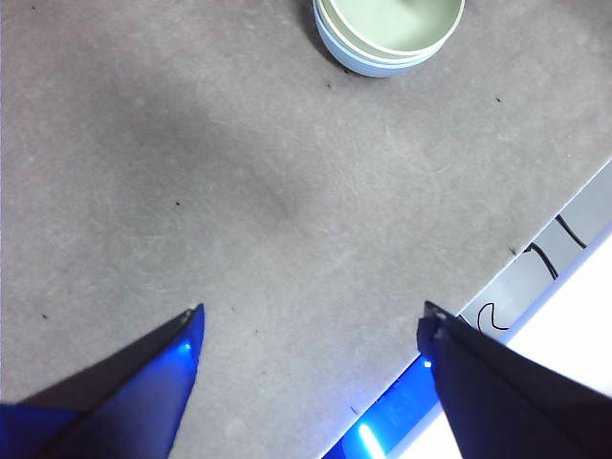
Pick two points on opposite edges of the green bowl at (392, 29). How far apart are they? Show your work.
Physical span ≈ 10.6 cm
Opposite edges: (338, 29), (454, 29)
Span in pixels = 454 − 338 = 116 px
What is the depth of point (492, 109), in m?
0.470
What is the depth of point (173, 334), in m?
0.091
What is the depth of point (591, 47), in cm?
50.0
